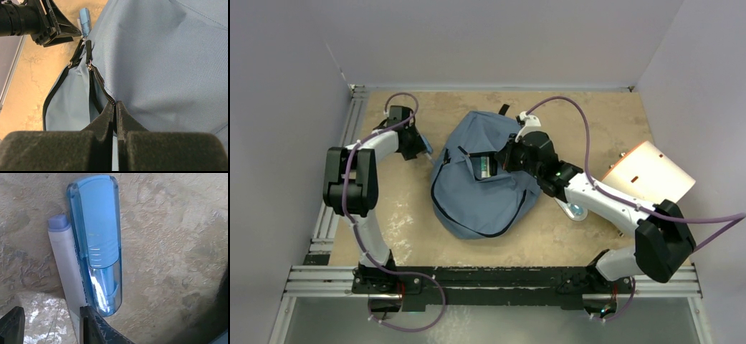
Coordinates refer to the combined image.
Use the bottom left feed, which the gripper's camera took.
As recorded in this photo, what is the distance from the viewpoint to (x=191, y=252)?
186 millimetres

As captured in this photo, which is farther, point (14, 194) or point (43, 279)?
point (43, 279)

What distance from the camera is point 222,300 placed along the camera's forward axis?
0.22 metres

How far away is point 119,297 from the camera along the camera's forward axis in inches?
6.41

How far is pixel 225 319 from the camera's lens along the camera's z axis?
22.7 cm

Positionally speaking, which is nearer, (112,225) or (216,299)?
(112,225)

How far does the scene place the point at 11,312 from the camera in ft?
0.39

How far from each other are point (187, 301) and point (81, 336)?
3.46 inches

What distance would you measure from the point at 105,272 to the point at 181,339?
0.10 m

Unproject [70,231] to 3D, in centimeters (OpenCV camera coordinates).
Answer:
(-2.3, -1.4, 13.3)

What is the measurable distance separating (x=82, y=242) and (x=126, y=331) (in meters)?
0.08

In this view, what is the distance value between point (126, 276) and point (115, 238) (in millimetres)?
36

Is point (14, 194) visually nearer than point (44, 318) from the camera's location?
Yes

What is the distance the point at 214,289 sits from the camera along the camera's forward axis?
0.21 metres

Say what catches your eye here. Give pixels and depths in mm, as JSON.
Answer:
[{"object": "blue pen", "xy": [97, 238], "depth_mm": 137}, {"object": "white marker", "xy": [65, 266], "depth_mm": 139}]

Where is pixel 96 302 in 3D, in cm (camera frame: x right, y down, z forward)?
(-1.1, 2.6, 15.2)

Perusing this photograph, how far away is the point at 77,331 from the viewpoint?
16.2 cm

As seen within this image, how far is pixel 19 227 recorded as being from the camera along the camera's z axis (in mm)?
129
